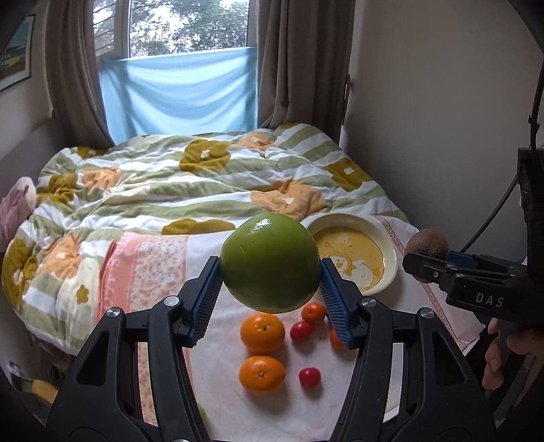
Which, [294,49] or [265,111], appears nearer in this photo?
[294,49]

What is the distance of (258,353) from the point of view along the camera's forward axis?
0.803 feet

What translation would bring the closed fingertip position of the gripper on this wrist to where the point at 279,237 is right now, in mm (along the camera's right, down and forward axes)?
(5, -21, -34)

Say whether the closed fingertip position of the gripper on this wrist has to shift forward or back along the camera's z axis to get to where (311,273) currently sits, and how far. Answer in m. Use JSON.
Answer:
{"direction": "back", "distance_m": 0.033}

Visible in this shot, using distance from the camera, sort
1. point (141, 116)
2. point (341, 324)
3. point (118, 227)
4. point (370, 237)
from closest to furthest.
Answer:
1. point (341, 324)
2. point (370, 237)
3. point (118, 227)
4. point (141, 116)

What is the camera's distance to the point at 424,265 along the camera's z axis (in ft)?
0.422

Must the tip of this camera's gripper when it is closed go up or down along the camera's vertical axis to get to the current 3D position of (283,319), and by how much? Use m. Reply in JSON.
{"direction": "down", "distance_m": 0.137}

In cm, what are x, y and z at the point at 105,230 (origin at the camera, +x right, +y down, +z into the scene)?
(-64.5, 8.9, 62.2)

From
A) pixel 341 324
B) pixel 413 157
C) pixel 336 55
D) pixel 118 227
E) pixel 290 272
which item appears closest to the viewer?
pixel 341 324

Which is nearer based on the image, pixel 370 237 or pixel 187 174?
pixel 370 237

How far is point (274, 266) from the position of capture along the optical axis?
9.1 cm

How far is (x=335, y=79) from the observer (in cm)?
118.0

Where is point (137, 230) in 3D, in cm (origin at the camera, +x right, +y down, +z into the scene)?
(-47.5, 8.1, 63.6)

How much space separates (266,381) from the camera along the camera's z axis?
18.5 centimetres

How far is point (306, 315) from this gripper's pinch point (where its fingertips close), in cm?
19.7

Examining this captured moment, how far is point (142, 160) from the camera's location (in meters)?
0.941

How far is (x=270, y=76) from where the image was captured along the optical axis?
1069mm

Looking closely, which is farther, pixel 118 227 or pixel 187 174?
pixel 187 174

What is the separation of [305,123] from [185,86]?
869 millimetres

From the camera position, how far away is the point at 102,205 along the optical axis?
69.2 centimetres

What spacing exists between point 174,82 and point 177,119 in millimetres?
280

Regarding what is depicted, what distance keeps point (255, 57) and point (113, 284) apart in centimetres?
144.7

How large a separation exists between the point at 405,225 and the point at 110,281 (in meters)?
0.669

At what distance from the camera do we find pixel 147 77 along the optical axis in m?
1.043

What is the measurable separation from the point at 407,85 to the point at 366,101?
1.178 feet

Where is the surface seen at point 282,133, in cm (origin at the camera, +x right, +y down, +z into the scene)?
(7.1, -44.9, 121.1)

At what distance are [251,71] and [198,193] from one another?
3.234 ft
